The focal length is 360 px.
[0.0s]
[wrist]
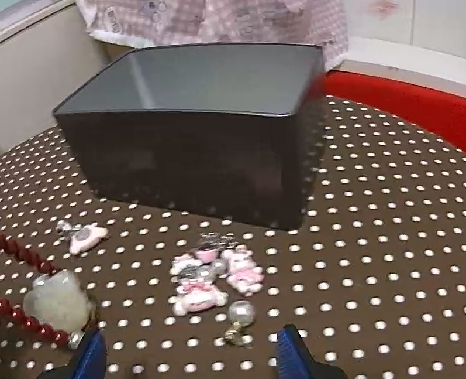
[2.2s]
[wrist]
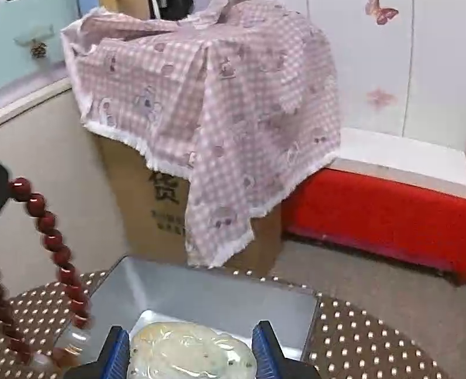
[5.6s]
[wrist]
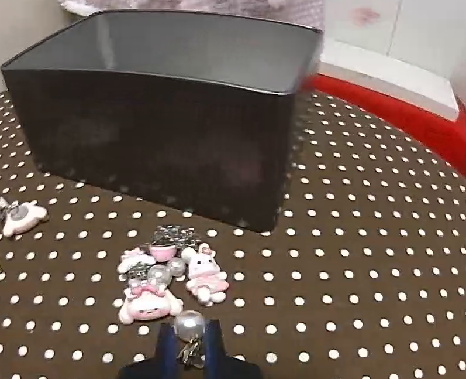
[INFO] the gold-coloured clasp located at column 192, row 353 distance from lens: 118 mm
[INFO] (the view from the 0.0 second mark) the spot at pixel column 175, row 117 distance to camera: 165 mm
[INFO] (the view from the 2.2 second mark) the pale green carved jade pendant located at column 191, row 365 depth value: 102 mm
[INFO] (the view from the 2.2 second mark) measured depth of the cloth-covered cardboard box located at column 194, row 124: 802 mm
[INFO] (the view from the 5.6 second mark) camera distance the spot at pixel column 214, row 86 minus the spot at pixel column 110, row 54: -109 mm
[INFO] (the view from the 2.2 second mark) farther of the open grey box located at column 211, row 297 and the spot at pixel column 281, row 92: The spot at pixel column 281, row 92
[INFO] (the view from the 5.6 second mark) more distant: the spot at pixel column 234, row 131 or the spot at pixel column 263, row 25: The spot at pixel column 263, row 25
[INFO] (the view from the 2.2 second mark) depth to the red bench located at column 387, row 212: 1161 mm
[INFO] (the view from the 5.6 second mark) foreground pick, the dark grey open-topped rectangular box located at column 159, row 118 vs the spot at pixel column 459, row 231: The dark grey open-topped rectangular box located at column 159, row 118
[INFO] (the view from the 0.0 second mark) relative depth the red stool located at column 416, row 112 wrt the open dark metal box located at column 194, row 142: 917 mm
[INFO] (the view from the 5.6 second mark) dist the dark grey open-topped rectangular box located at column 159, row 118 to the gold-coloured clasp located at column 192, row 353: 90 mm
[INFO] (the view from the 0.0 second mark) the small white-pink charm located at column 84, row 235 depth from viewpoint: 200 mm
